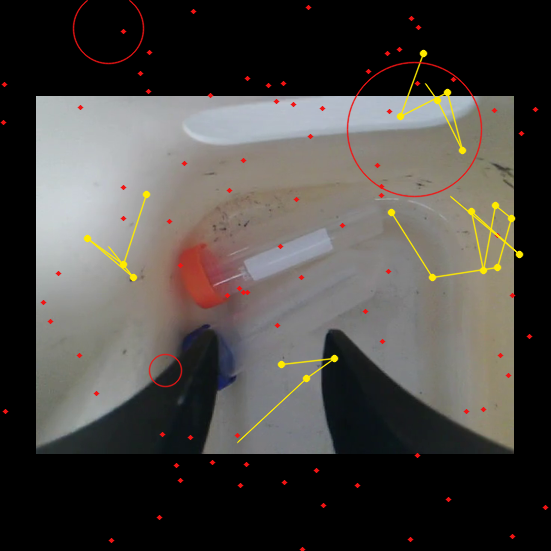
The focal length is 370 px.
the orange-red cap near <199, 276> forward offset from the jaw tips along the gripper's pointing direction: 0.069m.
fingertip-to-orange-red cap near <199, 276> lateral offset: Left 0.036m.
